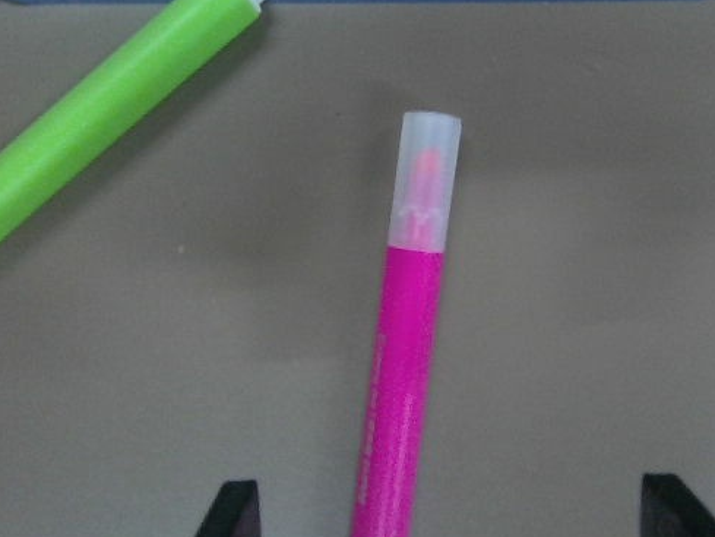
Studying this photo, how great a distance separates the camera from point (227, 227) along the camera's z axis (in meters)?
0.182

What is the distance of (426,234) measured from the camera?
174mm

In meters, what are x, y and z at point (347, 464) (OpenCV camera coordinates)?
(-0.003, 0.054, 0.190)

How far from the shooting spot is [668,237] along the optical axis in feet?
0.616

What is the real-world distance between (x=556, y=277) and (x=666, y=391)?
0.047 metres

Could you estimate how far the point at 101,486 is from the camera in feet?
0.612

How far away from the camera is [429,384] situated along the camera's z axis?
18.9cm

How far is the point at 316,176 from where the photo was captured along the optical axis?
0.596ft

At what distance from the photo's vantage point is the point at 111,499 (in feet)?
0.613

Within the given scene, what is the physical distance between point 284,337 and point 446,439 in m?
0.054

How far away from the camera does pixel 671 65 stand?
7.21 inches

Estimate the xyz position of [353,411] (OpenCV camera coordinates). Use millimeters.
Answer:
(-1, 39, 188)

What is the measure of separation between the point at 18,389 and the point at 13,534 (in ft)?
0.129

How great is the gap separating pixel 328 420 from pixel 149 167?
0.082m

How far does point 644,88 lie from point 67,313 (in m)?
0.166

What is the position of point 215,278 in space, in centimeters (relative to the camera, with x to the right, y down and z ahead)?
(-3.7, 0.3, 18.3)

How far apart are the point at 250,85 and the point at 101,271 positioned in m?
0.062

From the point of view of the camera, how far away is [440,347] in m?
0.188
